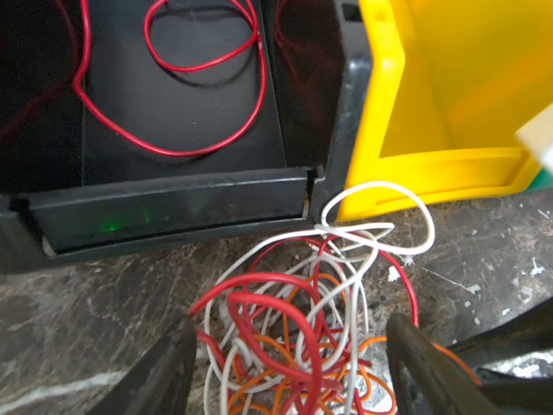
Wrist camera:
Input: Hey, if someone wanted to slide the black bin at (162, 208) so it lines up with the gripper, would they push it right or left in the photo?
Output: Right
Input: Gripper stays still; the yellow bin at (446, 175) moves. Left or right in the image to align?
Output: Left
